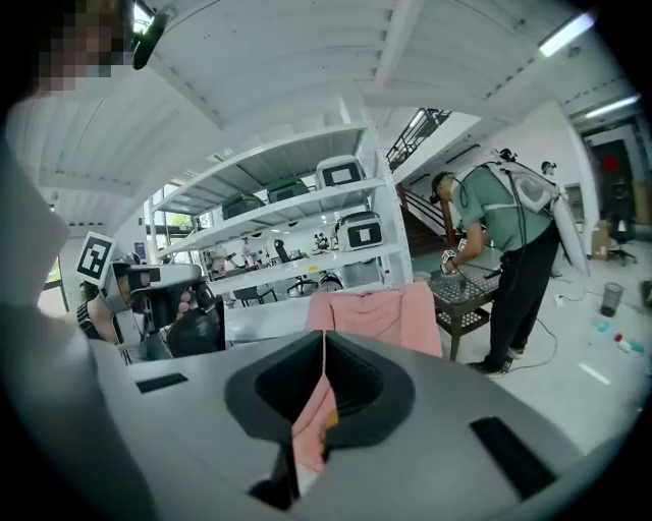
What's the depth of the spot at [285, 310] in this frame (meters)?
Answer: 1.33 metres.
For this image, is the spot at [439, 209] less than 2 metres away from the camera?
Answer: No.
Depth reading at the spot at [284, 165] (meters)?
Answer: 1.18 metres.
